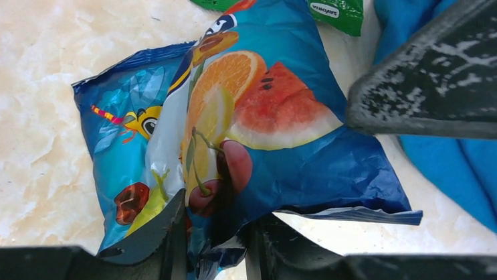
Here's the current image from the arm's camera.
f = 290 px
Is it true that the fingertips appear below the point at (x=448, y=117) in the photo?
yes

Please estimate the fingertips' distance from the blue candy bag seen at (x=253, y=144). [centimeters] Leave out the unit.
6

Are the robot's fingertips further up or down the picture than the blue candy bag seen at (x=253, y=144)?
down

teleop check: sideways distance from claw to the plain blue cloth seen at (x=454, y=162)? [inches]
right by 7

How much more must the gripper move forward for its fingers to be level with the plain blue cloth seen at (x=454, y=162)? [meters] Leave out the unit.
0.06

